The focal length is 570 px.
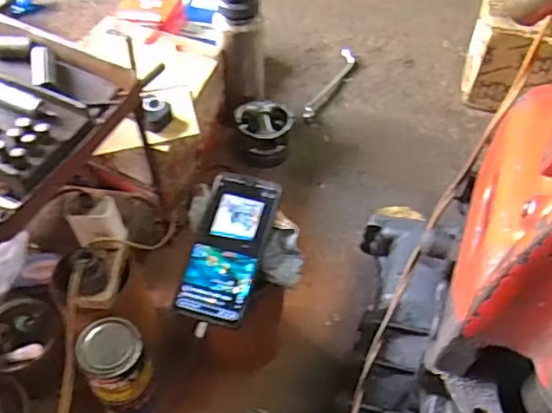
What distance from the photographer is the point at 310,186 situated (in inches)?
38.11

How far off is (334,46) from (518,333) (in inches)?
37.05

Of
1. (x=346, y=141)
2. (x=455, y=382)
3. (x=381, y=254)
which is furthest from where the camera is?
(x=346, y=141)

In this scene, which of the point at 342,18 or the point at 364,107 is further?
the point at 342,18

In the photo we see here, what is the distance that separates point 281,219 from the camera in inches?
24.85

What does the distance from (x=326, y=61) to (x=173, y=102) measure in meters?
0.454

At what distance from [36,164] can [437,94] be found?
0.834m

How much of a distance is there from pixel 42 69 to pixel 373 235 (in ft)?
1.540

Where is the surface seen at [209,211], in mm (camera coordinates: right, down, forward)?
(-74, 5, 641)

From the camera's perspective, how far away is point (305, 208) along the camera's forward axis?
3.062 feet

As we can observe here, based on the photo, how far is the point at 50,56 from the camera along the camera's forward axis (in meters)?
0.567

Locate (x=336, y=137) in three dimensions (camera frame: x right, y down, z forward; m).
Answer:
(0.109, -0.125, 1.036)

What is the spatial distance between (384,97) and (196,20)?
38.8 centimetres

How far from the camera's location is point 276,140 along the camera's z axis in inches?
37.38

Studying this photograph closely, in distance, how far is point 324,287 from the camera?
83.3 cm

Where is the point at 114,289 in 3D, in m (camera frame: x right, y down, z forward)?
(-0.179, 0.092, 0.635)

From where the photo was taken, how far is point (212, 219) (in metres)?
0.636

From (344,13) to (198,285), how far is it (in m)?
0.869

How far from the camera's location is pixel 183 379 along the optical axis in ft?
2.453

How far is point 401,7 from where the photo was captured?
1.289m

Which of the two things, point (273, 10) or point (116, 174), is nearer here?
point (116, 174)

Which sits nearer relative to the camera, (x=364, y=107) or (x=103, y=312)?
(x=103, y=312)

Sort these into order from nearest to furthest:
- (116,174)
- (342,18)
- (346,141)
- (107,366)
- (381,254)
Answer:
(107,366)
(381,254)
(116,174)
(346,141)
(342,18)
